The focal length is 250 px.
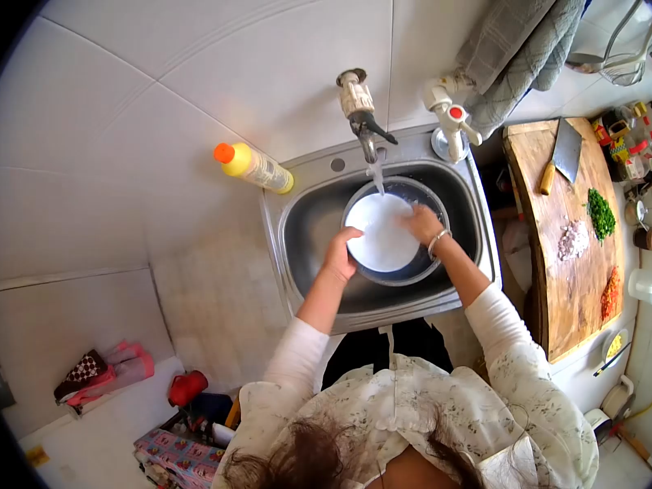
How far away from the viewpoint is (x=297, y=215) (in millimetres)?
621

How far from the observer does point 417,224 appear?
16.63 inches

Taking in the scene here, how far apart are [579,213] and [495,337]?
1.661 ft

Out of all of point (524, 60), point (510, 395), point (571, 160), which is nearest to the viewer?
point (524, 60)

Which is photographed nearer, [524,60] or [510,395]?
[524,60]

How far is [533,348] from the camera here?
0.232 m

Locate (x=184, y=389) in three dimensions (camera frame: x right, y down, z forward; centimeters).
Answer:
(-100.6, 99.2, 133.0)

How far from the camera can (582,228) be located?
0.396 meters

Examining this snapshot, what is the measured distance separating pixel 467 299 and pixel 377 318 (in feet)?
0.691

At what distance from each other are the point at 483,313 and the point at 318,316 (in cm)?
26.9

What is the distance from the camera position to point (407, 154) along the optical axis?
49.1 cm

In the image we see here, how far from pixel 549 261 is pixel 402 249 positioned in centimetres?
41.8

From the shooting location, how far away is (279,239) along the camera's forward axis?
56.0 centimetres

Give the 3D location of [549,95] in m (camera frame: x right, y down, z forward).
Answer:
(0.625, -0.435, 0.404)

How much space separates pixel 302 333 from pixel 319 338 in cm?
3.3

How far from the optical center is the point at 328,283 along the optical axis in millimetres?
432

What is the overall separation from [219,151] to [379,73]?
25.7 cm

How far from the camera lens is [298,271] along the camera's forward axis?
0.609 metres

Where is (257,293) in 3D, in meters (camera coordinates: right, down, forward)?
(-0.427, 0.302, 1.504)

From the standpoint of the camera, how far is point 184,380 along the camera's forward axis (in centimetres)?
137.9

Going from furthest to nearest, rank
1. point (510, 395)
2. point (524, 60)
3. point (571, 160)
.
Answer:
point (571, 160) > point (510, 395) > point (524, 60)
